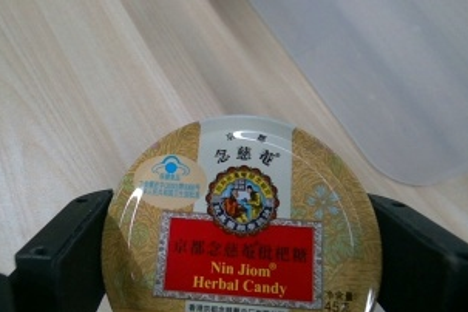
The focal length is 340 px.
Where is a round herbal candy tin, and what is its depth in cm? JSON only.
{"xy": [243, 238], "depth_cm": 7.7}
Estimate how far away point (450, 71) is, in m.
0.176
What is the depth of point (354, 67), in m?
0.176
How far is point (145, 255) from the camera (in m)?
0.078
